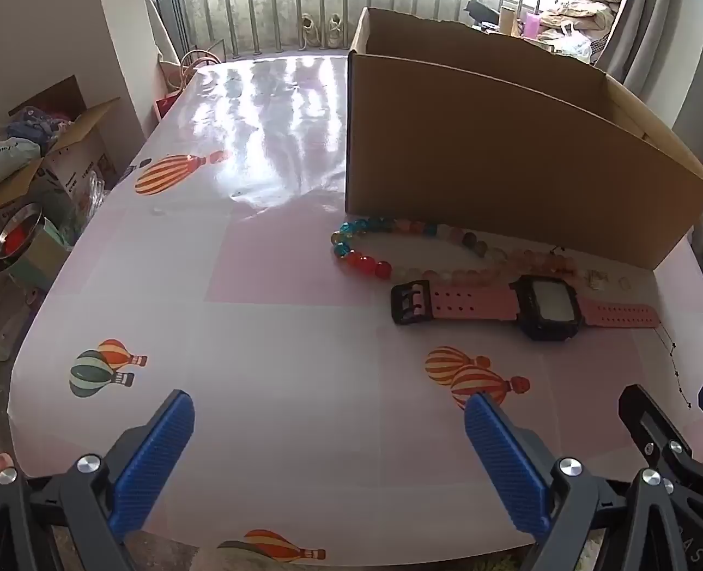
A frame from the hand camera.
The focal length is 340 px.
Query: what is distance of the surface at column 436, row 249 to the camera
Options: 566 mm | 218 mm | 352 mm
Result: 218 mm
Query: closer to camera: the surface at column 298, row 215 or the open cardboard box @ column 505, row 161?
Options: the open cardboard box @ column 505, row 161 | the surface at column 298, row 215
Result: the open cardboard box @ column 505, row 161
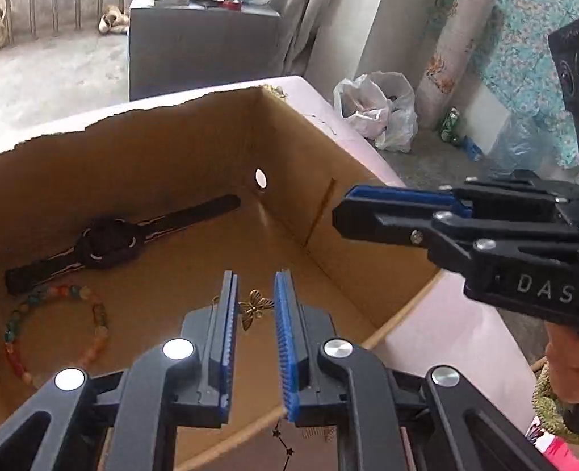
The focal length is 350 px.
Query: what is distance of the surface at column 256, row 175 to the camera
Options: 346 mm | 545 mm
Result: 346 mm
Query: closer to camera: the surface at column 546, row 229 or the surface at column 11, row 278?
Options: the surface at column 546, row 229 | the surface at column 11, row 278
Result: the surface at column 546, row 229
